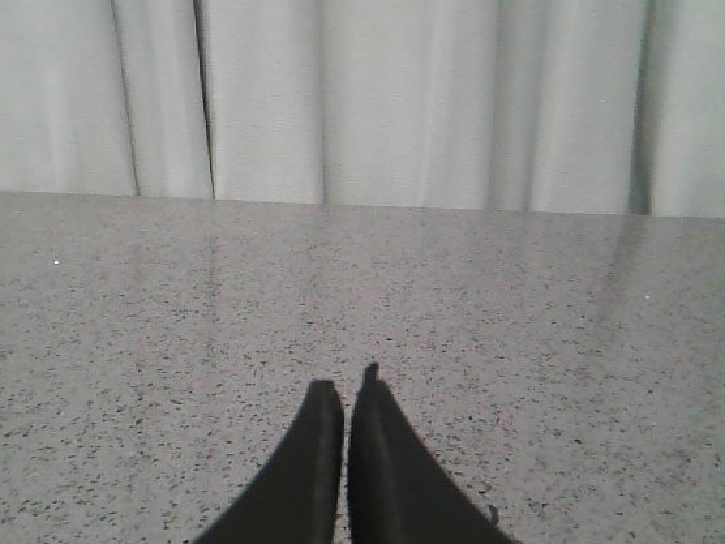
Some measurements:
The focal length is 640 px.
Question: Identify whichever of the spot at [167, 408] and the spot at [224, 9] lies farther from the camera.
Answer: spot at [224, 9]

Question: Identify whichever of the spot at [196, 339] and the spot at [240, 77] lies farther from the camera.
Answer: spot at [240, 77]

Question: Identify whichever of the spot at [348, 376] and the spot at [28, 274] lies farther from the camera.
Answer: spot at [28, 274]

Question: Please tell me the depth of the spot at [533, 285] as seen from the camera. Use centimetres.
Answer: 44.9

